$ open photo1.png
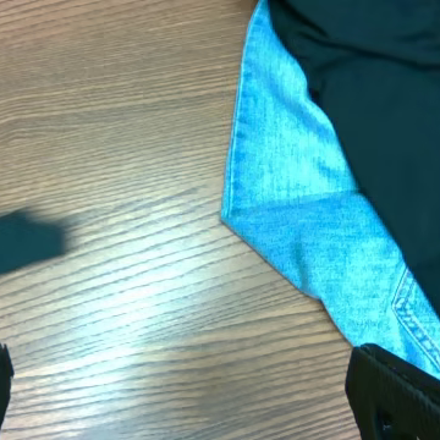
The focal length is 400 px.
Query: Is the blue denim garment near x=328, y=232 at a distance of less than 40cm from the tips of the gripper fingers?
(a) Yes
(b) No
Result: (a)
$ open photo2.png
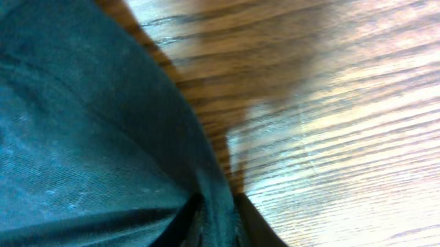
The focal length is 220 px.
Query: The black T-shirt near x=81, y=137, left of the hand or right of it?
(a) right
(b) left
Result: (b)
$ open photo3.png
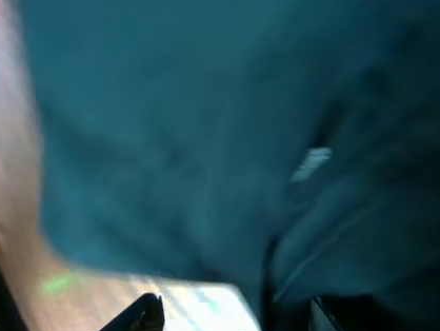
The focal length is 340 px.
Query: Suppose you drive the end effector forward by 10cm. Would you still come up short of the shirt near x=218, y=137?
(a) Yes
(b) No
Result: (b)
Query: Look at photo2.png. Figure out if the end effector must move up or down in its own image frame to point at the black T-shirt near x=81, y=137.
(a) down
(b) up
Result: (b)
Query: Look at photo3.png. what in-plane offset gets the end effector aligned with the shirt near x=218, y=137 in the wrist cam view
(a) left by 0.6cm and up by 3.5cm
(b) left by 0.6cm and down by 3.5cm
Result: (a)
